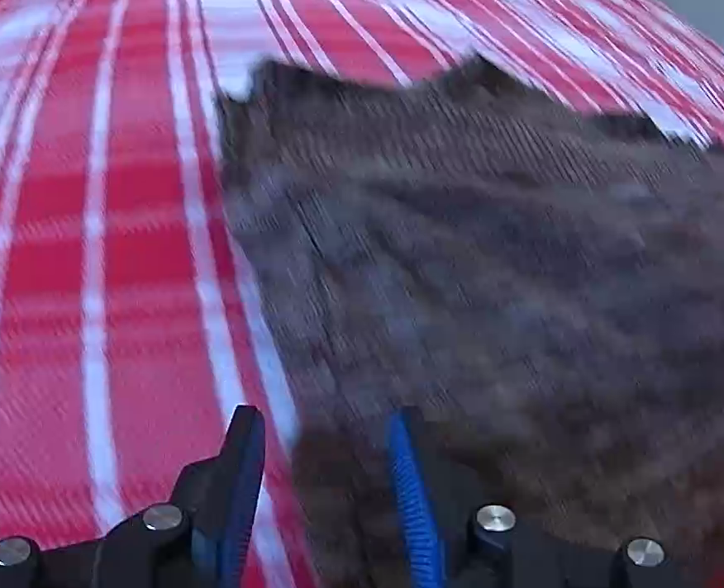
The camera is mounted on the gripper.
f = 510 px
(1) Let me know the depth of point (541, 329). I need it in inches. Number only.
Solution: 6.3
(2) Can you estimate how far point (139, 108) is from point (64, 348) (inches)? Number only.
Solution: 5.5
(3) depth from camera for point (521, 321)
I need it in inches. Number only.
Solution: 6.3
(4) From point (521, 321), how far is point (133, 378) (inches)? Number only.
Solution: 4.8
